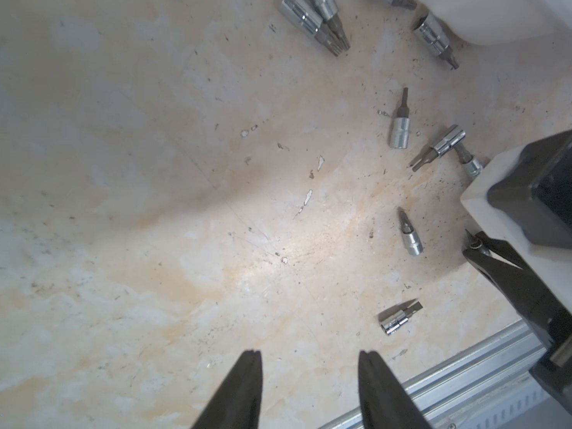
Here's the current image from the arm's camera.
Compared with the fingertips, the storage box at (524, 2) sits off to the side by nine centimetres to the right.
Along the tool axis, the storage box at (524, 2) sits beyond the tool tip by six centimetres.
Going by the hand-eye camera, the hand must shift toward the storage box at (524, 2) up.
